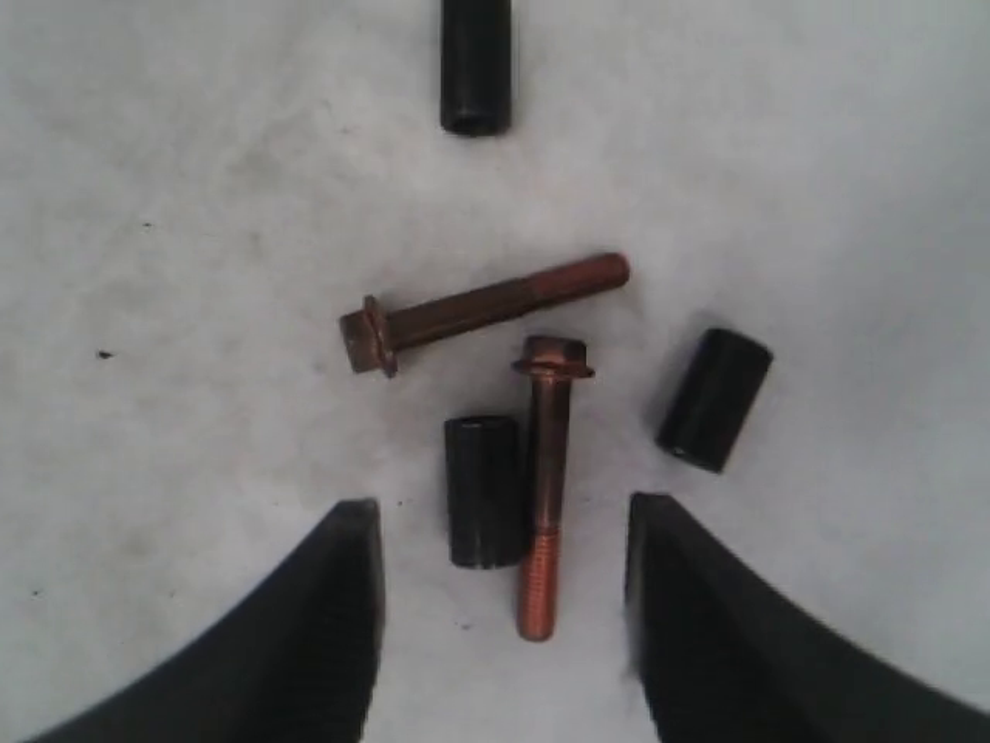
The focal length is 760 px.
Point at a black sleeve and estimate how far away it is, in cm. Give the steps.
Location: (484, 491)
Endpoints: (483, 415), (490, 566)
Size in pixels = √((490 − 483)² + (566 − 415)²) = 151 px
Real size ≈ 3.7 cm
Depth = focal length × real size ÷ size in pixels = 760 × 3.7 ÷ 151 = 18.6 cm
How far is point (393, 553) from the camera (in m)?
0.196
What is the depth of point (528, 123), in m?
0.217
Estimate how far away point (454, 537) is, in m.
0.190
